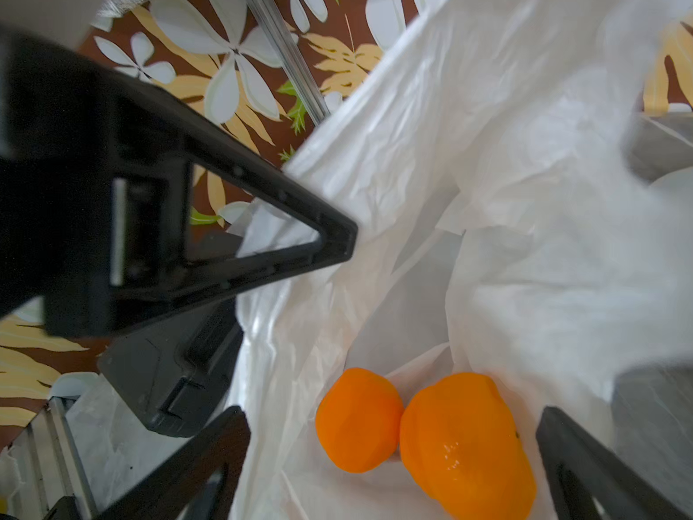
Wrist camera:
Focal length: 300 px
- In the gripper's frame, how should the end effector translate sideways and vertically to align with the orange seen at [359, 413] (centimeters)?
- 2.9 centimeters to the left / 14.0 centimeters down
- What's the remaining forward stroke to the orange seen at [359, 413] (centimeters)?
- approx. 10.8 centimeters
